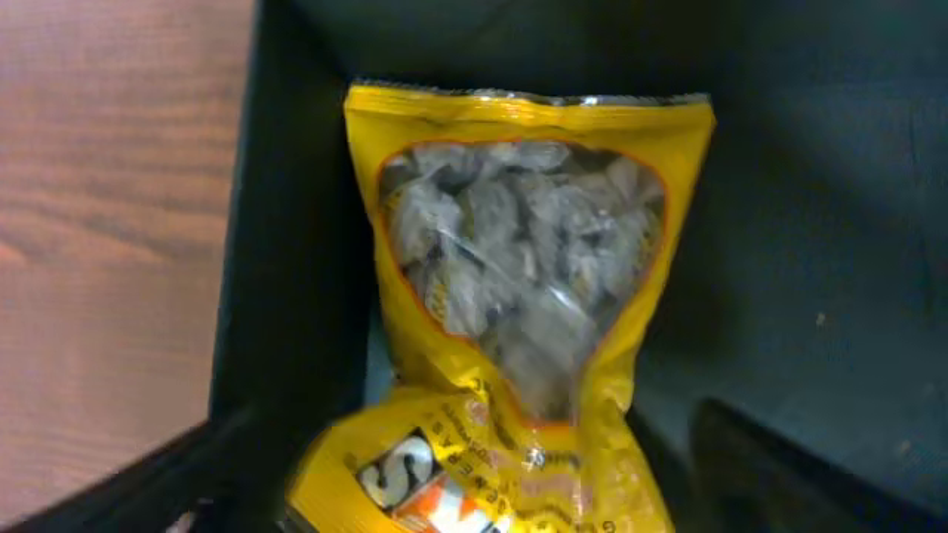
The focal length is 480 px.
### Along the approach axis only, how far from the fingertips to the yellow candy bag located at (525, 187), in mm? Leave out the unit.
59

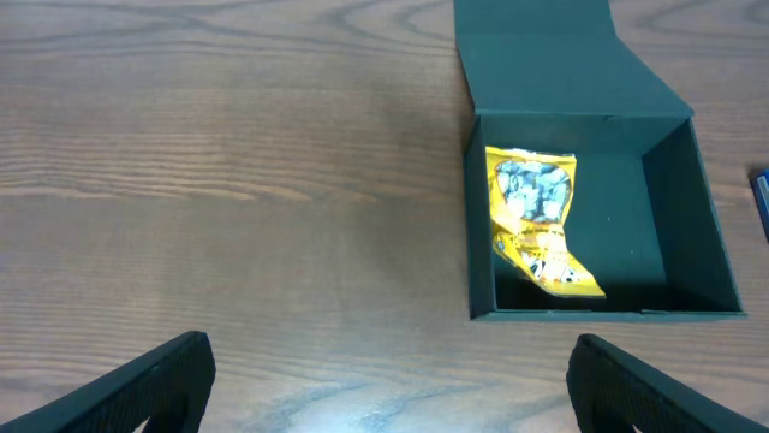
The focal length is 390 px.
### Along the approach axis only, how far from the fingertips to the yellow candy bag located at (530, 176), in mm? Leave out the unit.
292

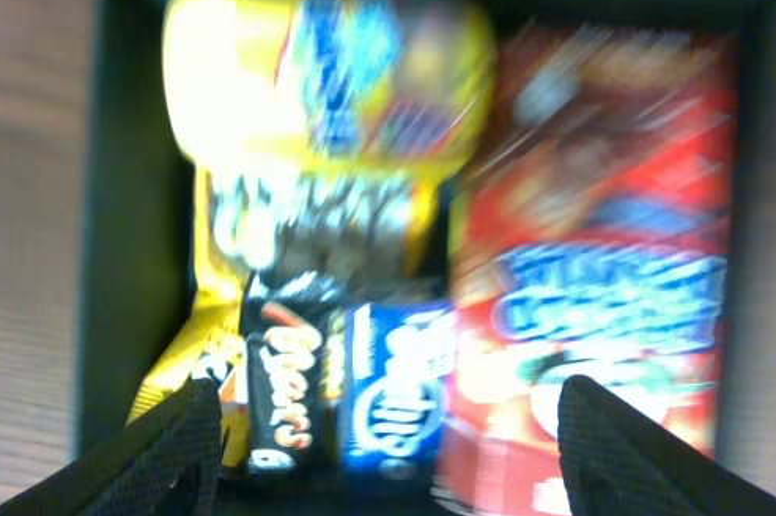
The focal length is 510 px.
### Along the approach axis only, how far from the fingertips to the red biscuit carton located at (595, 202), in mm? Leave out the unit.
63

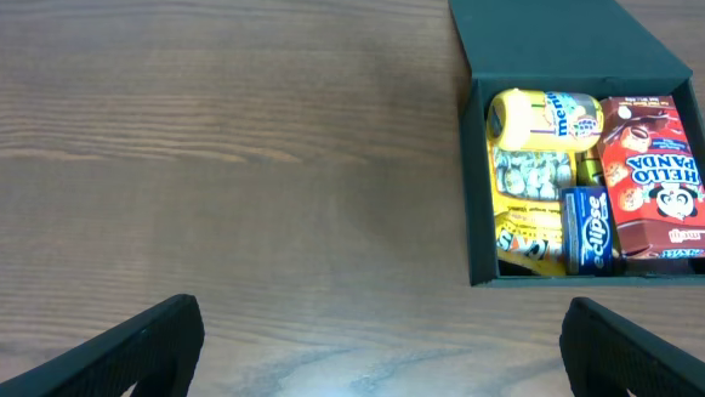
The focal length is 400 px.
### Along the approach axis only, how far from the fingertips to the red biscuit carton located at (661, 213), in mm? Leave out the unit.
198

